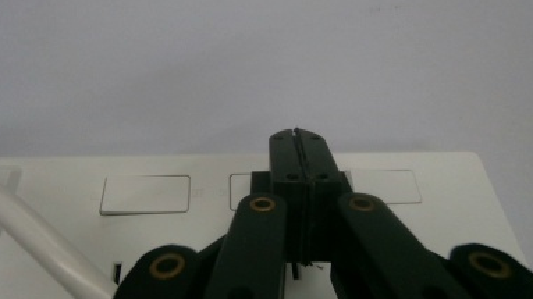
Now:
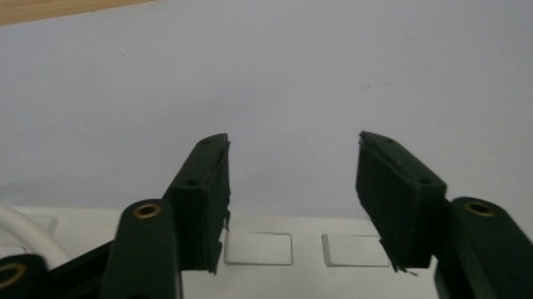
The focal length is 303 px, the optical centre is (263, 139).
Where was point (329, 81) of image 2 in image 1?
[333, 6]
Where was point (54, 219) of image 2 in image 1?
[16, 170]
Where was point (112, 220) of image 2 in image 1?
[89, 168]
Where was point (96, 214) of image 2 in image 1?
[69, 163]
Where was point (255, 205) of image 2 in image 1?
[260, 146]
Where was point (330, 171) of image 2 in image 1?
[342, 105]
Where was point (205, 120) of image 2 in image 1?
[193, 54]
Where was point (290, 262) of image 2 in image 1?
moved
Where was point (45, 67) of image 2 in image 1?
out of view
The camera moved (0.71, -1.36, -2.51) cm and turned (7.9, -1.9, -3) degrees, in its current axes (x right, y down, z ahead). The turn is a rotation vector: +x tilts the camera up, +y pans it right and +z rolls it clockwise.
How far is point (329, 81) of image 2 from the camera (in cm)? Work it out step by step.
Match in image 1: (333, 6)
Lens distortion: small
With the camera's turn undone = (333, 6) rotated by (-7.9, 1.9, 3) degrees = (346, 56)
Parallax in y = 56 - 81 = -25 px
Pixels from centre = 56 - 139 = -83 px
Depth = (focal length * move down - pixels from centre * move ahead) / parallax = (303 * (-1.36) - (-83) * (-2.51)) / (-25) = (-412.08 - 208.33) / (-25) = -620.41 / (-25) = 24.8 cm
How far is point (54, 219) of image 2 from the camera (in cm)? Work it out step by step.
Match in image 1: (16, 170)
Lens distortion: small
With the camera's turn undone = (16, 170) rotated by (-7.9, 1.9, 3) degrees = (25, 199)
Parallax in x = 25 - 54 = -29 px
Pixels from centre = 25 - 263 = -238 px
Depth = (focal length * move right - pixels from centre * move ahead) / parallax = (303 * 0.71 - (-238) * (-2.51)) / (-29) = (215.13 - 597.38) / (-29) = -382.25 / (-29) = 13.2 cm
